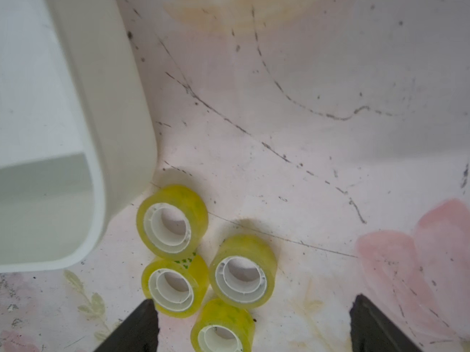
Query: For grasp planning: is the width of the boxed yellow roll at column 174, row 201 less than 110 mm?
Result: yep
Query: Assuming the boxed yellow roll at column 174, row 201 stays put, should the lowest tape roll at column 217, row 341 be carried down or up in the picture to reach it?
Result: up
